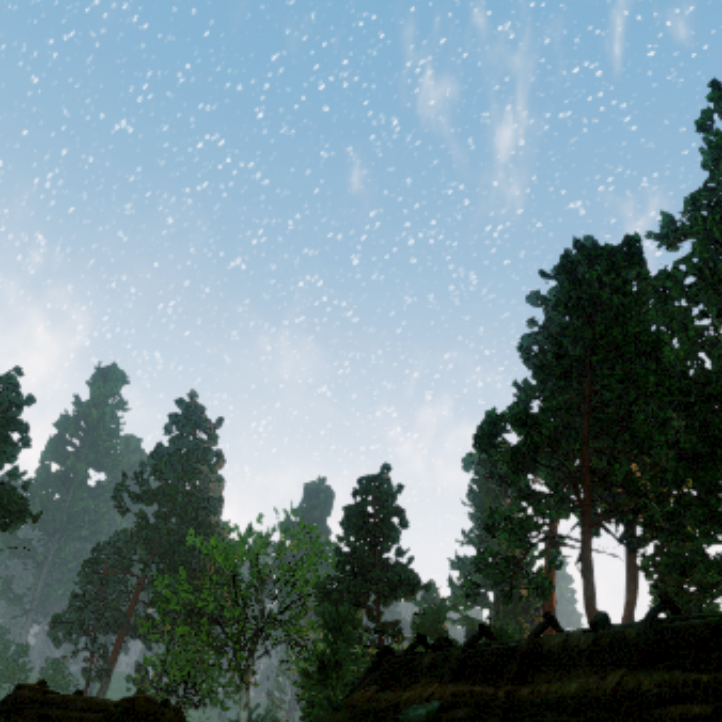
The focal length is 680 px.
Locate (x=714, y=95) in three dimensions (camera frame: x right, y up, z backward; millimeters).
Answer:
(30542, 22055, -63390)

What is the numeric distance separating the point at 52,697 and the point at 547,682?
11.0 metres

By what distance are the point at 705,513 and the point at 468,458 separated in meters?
41.0

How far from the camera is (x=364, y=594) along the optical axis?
48505 mm

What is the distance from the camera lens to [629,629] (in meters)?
9.35

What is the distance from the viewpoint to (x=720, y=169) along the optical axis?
6444cm

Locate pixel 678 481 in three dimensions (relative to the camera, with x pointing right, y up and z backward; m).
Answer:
(16.51, -6.46, -34.61)

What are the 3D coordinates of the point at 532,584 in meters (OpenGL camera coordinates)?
(9.81, -12.86, -37.09)

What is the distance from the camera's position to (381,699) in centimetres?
1226

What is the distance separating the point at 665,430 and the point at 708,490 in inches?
291

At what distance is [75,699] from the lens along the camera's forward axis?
1423cm

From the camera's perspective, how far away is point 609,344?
39476mm

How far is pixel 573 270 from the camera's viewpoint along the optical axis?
47.0 meters

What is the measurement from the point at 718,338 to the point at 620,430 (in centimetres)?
2531

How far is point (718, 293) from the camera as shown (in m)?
50.6

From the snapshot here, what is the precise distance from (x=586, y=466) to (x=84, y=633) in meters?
60.6

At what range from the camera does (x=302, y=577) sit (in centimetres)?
5817

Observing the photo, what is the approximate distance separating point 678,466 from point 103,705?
2999 cm
